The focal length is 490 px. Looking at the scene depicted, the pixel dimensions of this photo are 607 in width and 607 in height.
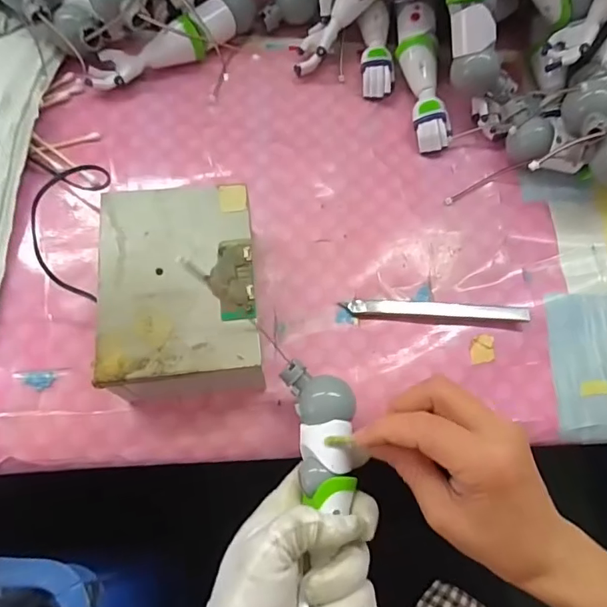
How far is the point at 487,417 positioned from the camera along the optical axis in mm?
250

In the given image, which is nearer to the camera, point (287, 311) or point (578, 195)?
point (287, 311)

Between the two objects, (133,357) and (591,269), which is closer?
(133,357)

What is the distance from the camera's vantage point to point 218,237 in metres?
0.311

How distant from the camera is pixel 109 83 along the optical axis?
1.328 feet

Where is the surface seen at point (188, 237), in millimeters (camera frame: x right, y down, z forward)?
(-71, -40, 310)

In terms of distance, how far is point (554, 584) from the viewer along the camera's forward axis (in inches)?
9.36

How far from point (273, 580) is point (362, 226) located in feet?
0.822

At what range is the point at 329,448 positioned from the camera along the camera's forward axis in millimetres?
280

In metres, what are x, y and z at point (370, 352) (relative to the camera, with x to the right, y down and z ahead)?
(0.047, 0.034, 0.337)

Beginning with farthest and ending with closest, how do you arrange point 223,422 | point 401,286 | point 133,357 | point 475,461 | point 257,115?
point 257,115
point 401,286
point 223,422
point 133,357
point 475,461

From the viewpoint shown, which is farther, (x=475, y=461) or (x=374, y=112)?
(x=374, y=112)

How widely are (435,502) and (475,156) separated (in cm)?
28.0

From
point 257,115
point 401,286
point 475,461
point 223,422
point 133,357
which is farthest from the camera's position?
point 257,115

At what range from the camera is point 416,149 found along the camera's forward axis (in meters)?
0.405

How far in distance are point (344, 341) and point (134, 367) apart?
0.139m

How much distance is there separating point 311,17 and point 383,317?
280 millimetres

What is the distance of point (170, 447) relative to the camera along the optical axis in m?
0.318

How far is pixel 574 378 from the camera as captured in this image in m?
0.334

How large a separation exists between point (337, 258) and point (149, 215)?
134mm

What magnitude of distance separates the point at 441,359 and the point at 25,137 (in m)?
0.348

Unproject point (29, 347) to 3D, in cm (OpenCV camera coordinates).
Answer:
(-18.4, 3.0, 33.7)

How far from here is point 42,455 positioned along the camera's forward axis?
12.44 inches
